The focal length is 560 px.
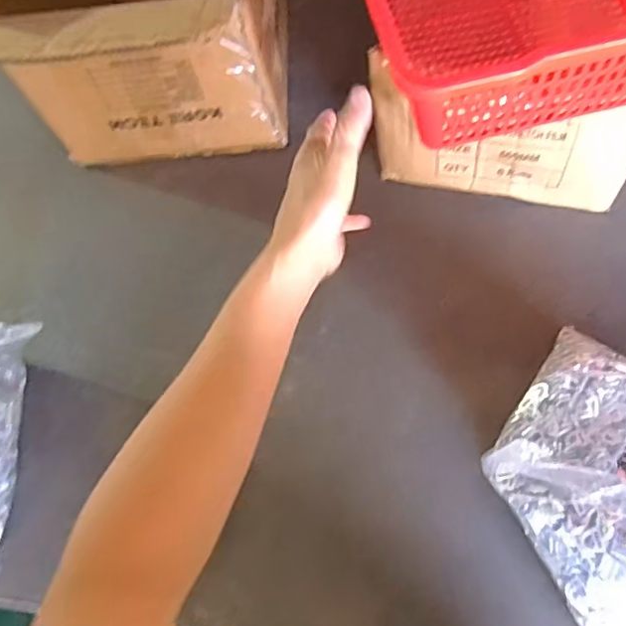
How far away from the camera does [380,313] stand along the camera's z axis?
0.810 meters

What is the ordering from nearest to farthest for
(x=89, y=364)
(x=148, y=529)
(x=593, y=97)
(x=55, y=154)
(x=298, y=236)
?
(x=148, y=529)
(x=298, y=236)
(x=593, y=97)
(x=89, y=364)
(x=55, y=154)

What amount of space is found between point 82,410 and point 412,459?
46.9 cm

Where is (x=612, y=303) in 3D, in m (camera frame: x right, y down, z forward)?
(0.435, -0.013, 0.748)

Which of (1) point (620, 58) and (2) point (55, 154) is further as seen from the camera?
(2) point (55, 154)

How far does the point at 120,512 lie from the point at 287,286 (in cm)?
15.0

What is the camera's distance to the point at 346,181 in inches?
14.39

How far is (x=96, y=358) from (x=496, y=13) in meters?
0.731

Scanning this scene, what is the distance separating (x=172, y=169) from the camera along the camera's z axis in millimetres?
990

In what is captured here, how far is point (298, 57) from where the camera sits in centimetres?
104.8

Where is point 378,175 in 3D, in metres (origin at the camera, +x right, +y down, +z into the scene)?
(0.113, -0.232, 0.923)

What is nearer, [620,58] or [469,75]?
[620,58]

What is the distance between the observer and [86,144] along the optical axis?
3.155 ft

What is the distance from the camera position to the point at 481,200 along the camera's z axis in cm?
90.1

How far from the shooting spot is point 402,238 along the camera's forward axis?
0.899m

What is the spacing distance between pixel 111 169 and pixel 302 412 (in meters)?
0.548

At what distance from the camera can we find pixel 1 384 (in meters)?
0.769

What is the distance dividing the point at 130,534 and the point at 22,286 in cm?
74.1

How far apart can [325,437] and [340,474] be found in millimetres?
50

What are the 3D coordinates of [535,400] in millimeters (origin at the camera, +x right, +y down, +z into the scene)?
(264, 104, 629)

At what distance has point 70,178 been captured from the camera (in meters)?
0.998

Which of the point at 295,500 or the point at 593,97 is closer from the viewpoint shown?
the point at 593,97

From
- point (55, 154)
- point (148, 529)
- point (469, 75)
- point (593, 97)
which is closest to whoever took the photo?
point (148, 529)
